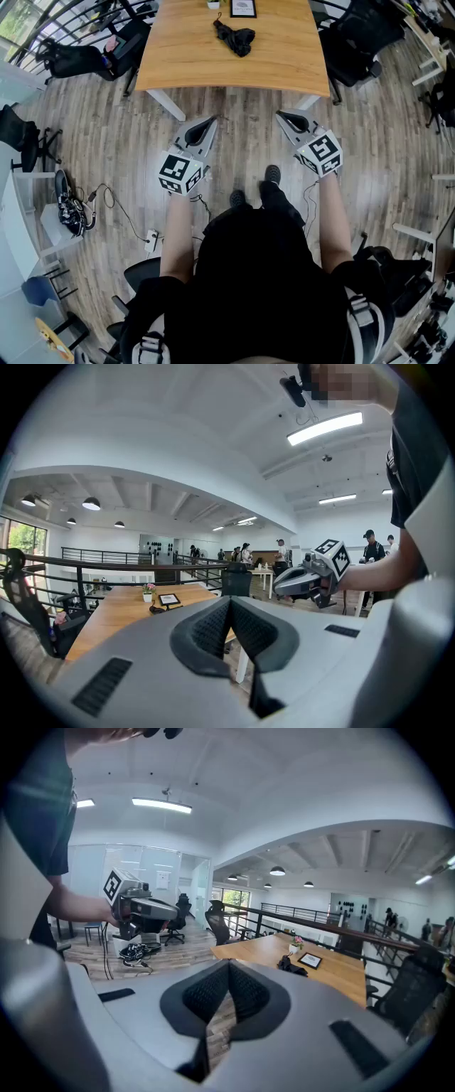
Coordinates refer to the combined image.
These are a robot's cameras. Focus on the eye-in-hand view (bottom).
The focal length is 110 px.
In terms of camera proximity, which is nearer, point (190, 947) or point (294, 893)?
point (190, 947)

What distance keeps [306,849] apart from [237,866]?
3953 mm

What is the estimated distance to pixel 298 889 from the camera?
6158 millimetres

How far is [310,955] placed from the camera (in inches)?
28.31

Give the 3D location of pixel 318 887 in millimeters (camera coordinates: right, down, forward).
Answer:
(5034, -1113, 4917)

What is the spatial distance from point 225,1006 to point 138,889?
52.89 inches

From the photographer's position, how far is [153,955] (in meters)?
1.620

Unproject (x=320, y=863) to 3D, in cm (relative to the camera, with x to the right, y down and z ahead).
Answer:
(478.4, -229.1, 432.0)

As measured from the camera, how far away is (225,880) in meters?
6.357

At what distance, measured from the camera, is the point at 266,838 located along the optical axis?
159.2 cm

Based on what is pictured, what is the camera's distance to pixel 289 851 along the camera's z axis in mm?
3995

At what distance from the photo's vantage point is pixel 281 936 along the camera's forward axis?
3.970 feet

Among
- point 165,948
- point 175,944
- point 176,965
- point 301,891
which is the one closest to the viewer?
point 176,965

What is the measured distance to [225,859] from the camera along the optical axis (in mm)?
2796

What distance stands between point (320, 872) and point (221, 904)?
6.269 m

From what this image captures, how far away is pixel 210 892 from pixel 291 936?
277.0cm

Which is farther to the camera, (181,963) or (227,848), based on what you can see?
(227,848)
